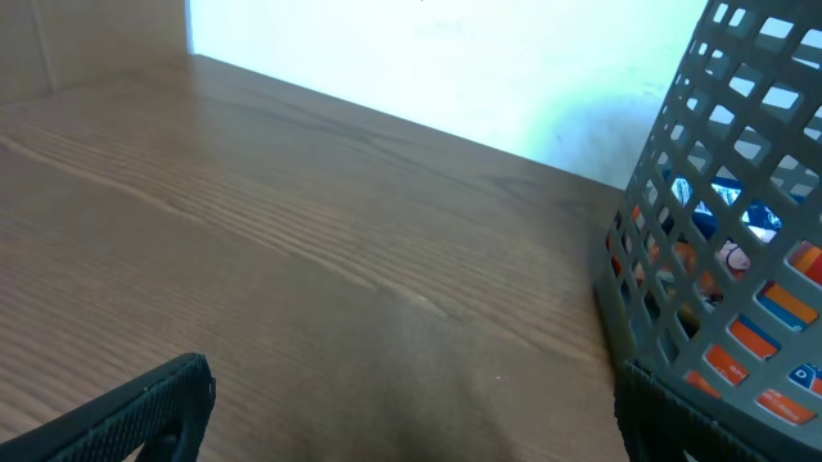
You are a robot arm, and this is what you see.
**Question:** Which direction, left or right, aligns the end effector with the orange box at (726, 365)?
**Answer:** Right, as far as I can tell.

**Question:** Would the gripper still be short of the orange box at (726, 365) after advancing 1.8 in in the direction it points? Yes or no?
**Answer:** yes

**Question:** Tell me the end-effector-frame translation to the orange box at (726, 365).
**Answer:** Go 6.4 in to the right, 3.3 in down and 3.6 in forward.

